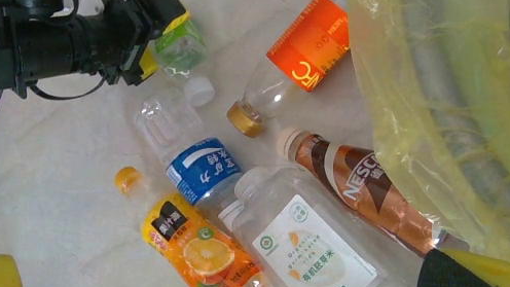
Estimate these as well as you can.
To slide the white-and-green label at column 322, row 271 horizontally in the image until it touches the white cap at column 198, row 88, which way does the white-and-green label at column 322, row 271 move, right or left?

Left

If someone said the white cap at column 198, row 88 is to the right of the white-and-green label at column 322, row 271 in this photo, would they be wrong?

Yes

